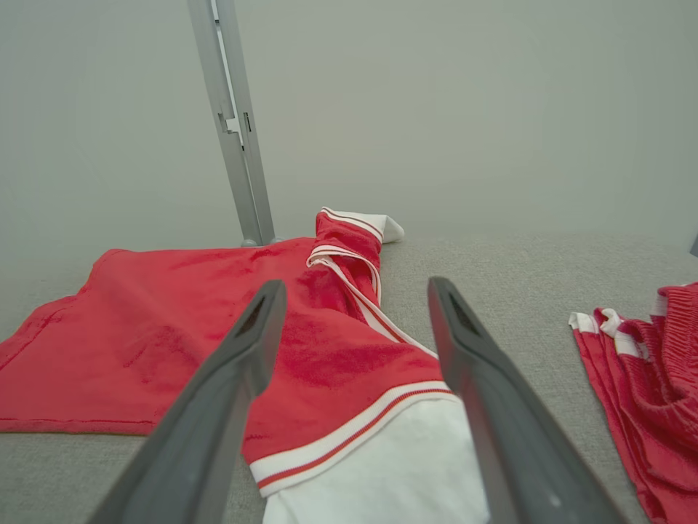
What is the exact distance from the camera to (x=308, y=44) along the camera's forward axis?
2.021ft

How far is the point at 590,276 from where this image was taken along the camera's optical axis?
0.364 m

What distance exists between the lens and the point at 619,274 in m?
0.366

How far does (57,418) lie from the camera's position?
0.774ft

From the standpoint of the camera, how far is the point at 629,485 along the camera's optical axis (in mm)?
189

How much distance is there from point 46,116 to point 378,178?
26.62 inches

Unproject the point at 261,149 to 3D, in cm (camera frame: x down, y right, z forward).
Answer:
(-22.3, -17.4, 70.8)

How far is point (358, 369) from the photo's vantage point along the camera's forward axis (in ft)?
0.754

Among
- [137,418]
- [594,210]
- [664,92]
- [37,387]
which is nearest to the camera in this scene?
[137,418]

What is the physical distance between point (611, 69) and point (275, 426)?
0.781 metres

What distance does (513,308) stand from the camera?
31.9 cm

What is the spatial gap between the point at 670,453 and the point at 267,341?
232 millimetres

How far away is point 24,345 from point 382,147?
1.989 ft

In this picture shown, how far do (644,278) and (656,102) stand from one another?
0.495 metres

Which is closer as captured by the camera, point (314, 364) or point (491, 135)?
point (314, 364)

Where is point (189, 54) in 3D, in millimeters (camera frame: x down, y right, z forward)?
(-372, -286, 628)

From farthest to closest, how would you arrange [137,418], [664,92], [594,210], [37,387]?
[594,210] → [664,92] → [37,387] → [137,418]

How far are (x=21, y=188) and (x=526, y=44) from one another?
1061 millimetres

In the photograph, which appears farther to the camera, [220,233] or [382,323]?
[220,233]

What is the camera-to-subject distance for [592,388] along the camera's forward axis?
0.242m

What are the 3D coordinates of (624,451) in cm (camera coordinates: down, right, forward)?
(10.8, 15.8, 20.2)

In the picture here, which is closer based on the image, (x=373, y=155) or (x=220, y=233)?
(x=373, y=155)

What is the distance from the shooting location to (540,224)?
0.764 metres
